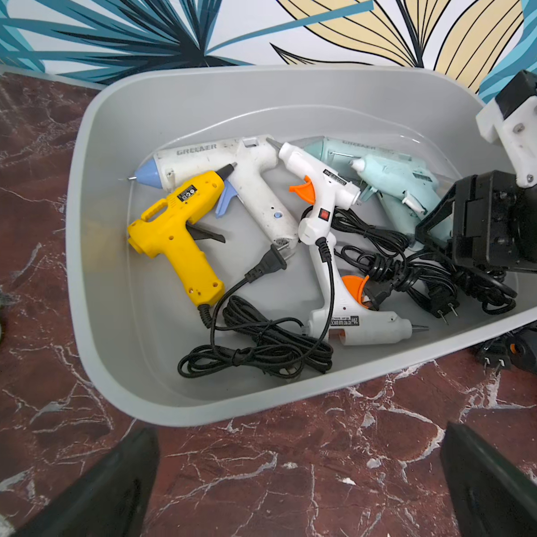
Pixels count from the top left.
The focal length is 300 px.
Imagine a barrier running down the right edge of the frame. Which would be nearer to it sideways, the yellow gun @ (161, 236) or the large teal glue gun @ (397, 176)? Format: JSON -> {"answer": "the large teal glue gun"}
If the picture were rotated 270 degrees clockwise, would the large teal glue gun @ (397, 176) appear below or above the yellow gun @ (161, 236)? Format: JSON -> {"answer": "above"}
